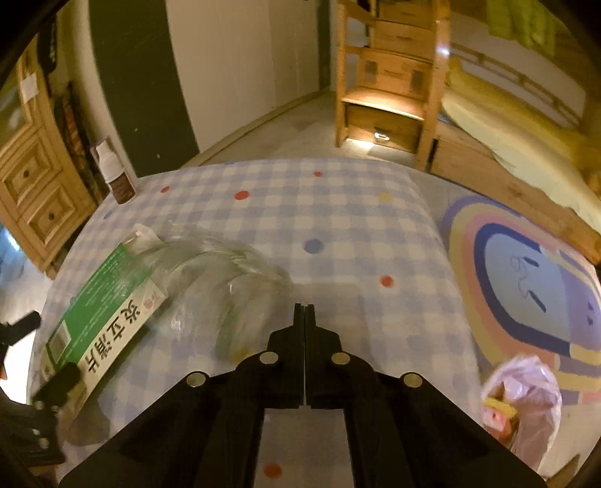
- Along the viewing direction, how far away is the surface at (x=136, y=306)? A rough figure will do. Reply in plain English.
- The camera sees the surface at (x=136, y=306) at a depth of 128mm.
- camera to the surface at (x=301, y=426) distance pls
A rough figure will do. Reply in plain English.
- From the viewpoint of this photo, the surface at (x=301, y=426) is 100mm away.
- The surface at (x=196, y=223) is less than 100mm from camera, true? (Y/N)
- N.
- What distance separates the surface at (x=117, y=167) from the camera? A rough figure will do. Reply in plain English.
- From the viewpoint of this photo, the surface at (x=117, y=167) is 204mm away.
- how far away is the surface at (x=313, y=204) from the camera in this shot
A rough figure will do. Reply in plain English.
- The camera depth at the surface at (x=313, y=204) is 207mm.
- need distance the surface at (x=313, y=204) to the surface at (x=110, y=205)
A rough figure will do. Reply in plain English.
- The distance of the surface at (x=313, y=204) from the surface at (x=110, y=205) is about 294mm.
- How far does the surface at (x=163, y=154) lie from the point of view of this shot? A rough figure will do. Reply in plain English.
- The distance from the camera to the surface at (x=163, y=154) is 875mm.
